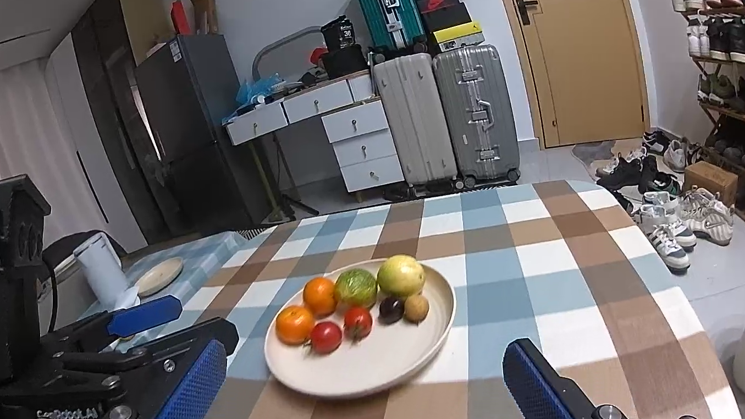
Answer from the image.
Can you tell how far the plate at column 369, row 366 is from the camera?
29.6 cm
Jaw opening for the yellow-green fruit at column 402, row 274?
4.9 cm
